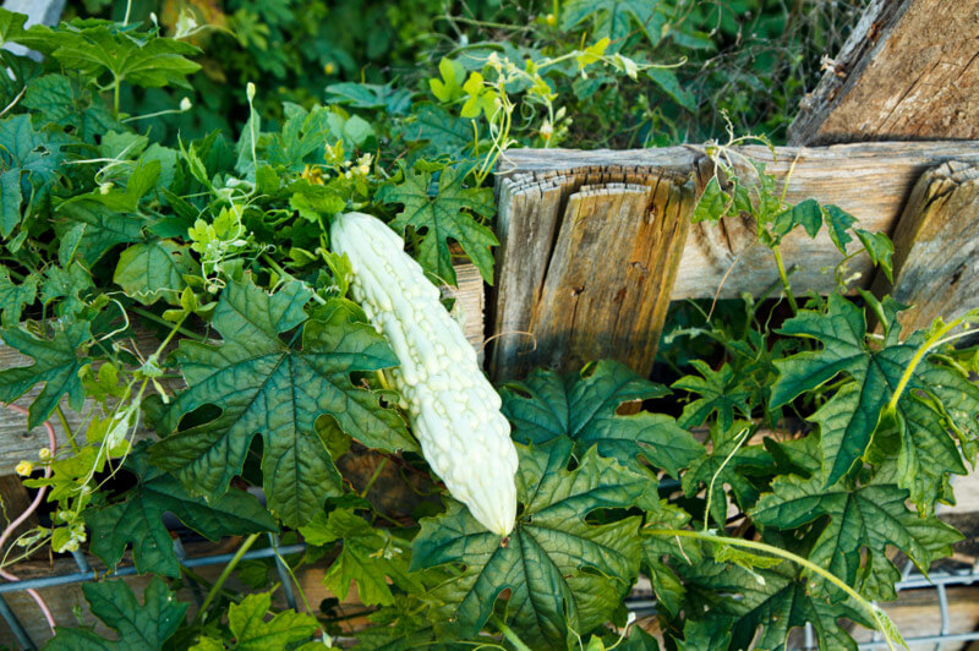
Prompt: What's the z-distance of the green leaf at 277,399 from the camera? Use cm. Just the number.
Response: 59.6

Prompt: how long is the white bitter gourd actually, not in the image
Use cm. Just the number.
Response: 20.7

Prompt: Would a 9 cm slot accommodate the green leaf at 277,399 widthwise? True or false?
Response: false

Prompt: Grasp planning: width of the white bitter gourd? Use cm. Just the number.
Response: 5.0

